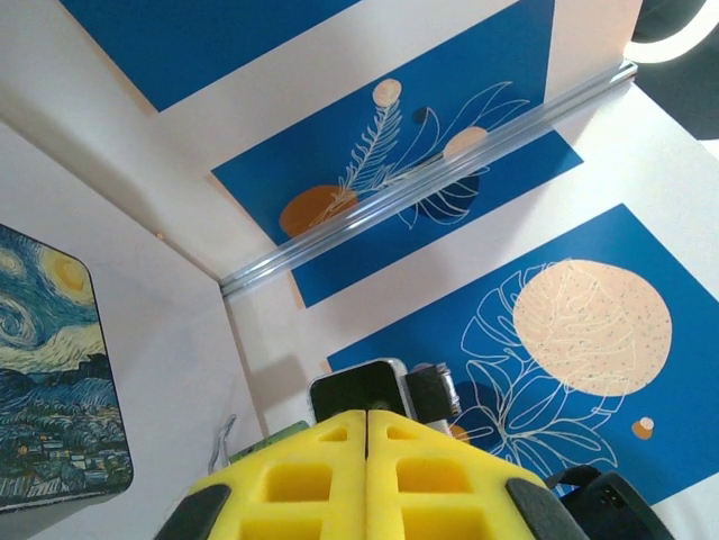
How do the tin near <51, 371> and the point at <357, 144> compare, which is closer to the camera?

the tin near <51, 371>

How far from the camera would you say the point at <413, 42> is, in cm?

around 67 centimetres

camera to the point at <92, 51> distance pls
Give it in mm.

around 494 millimetres

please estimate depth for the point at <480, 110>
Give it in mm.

around 844 millimetres

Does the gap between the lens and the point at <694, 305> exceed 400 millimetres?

yes

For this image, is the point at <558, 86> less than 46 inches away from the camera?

yes

